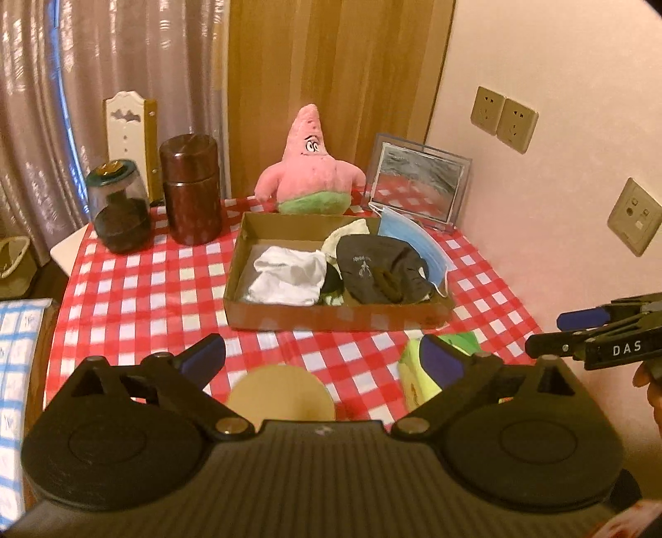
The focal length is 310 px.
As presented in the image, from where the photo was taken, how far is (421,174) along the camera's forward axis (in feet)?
2.070

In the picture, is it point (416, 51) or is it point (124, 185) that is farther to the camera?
point (416, 51)

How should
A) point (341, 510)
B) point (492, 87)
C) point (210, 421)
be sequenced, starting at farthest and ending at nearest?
point (492, 87) > point (210, 421) > point (341, 510)

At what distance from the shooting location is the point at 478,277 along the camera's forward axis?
0.570 meters

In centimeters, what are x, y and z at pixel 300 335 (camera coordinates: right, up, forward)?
(-3.2, -10.8, 44.6)

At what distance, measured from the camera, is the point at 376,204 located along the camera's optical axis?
2.247 ft

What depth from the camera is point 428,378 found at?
1.048 ft

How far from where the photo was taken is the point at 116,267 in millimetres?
494

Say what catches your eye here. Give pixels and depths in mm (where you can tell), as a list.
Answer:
- dark cap (381, 265): 480 mm
- brown cardboard tray (331, 321): 434 mm
- white cloth (290, 275): 425 mm
- blue face mask (418, 244): 512 mm
- brown canister (190, 190): 497 mm
- green tissue pack (418, 373)

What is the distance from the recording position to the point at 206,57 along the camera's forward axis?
110.5 cm

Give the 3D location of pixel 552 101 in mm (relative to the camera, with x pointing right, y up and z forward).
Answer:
(406, 282, 372)

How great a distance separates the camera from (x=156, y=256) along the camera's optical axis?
1.748 feet

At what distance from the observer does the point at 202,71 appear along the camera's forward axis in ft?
3.752

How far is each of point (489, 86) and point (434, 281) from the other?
43.7 centimetres

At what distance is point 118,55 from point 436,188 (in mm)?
1391

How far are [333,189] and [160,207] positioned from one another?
0.405 meters

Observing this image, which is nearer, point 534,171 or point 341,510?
point 341,510

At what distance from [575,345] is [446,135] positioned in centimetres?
65.5
